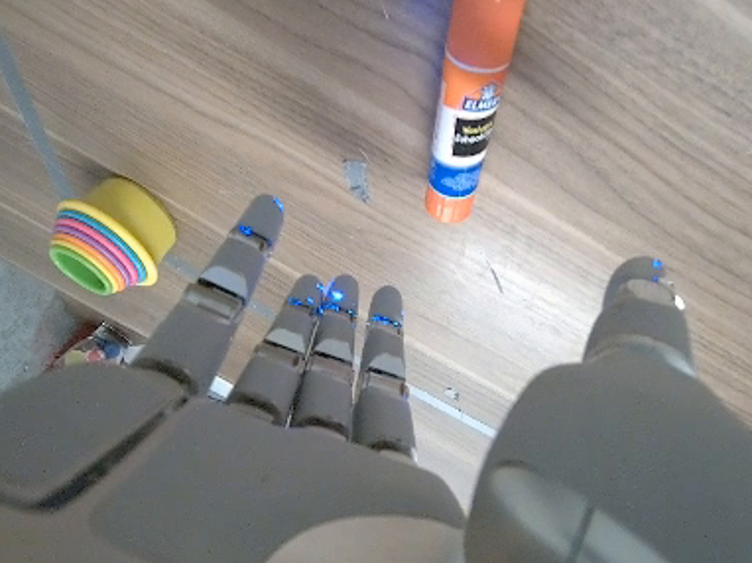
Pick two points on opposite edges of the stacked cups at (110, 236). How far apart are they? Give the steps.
Real size ≈ 9.2 cm
Edges: (85, 287), (137, 183)
Size in pixels = √((137 − 85)² + (287 − 183)²) = 116 px
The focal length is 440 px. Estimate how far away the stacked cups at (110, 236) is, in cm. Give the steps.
Depth = focal length × real size ÷ size in pixels = 440 × 9.2 ÷ 116 = 34.9 cm
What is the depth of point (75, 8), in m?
0.256
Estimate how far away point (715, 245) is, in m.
0.217
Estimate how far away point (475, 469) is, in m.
0.549
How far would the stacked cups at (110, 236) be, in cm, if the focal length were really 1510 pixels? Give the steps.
Depth = focal length × real size ÷ size in pixels = 1510 × 9.2 ÷ 116 = 119.8 cm
